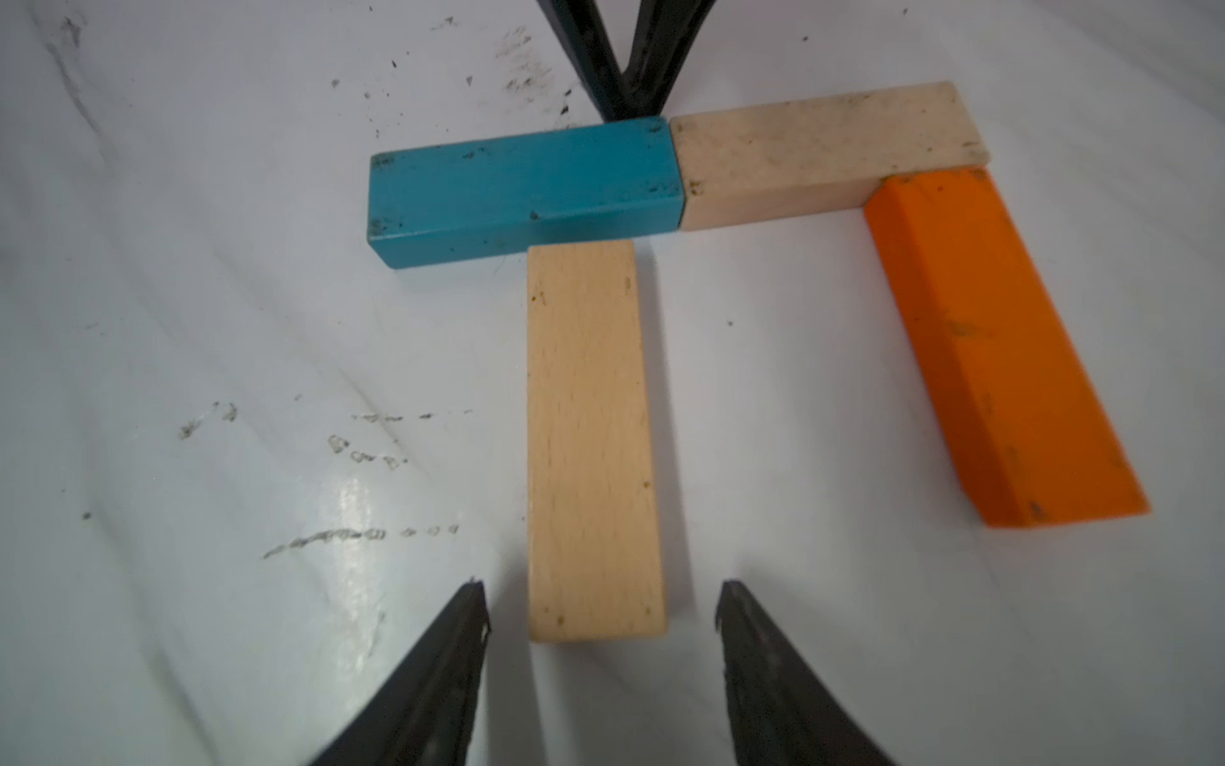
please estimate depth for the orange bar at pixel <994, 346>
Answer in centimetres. around 10.6 cm
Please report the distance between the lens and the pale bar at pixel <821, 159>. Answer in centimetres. around 12.3 cm
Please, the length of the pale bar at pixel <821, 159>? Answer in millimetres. around 89 mm
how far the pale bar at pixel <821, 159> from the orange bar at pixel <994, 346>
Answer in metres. around 0.064 m
